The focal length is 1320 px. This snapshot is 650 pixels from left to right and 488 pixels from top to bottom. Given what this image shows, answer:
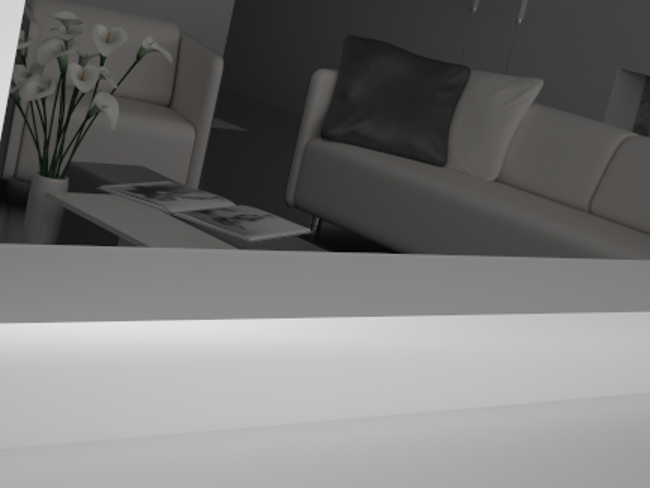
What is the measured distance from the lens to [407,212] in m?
5.16

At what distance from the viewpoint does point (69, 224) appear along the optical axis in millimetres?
4160

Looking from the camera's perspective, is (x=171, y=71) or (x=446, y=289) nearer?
(x=446, y=289)

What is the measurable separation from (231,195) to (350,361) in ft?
17.1

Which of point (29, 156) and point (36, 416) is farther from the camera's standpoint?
point (29, 156)

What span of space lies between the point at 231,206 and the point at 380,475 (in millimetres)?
3363

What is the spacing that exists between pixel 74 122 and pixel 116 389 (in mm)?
4403

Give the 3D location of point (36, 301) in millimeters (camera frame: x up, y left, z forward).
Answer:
(-26, 134, 611)

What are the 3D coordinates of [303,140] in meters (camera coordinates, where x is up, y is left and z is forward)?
(0.44, 0.09, 5.59)

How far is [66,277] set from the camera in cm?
66

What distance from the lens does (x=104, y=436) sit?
2.05ft

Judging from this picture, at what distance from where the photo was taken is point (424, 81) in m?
5.59

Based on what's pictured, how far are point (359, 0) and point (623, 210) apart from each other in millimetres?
4173

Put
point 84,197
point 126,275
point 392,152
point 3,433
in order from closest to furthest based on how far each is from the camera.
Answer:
point 3,433 < point 126,275 < point 84,197 < point 392,152

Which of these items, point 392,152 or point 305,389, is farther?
point 392,152

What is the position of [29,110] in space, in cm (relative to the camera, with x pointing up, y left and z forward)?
(50, 110, 486)

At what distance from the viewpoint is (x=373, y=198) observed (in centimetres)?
529

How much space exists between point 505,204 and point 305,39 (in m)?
4.68

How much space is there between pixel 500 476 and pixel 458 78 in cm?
503

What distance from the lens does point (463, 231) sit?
4.97 meters

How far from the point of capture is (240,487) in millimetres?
610

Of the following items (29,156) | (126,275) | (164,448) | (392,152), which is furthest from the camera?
(392,152)

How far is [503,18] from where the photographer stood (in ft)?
26.2
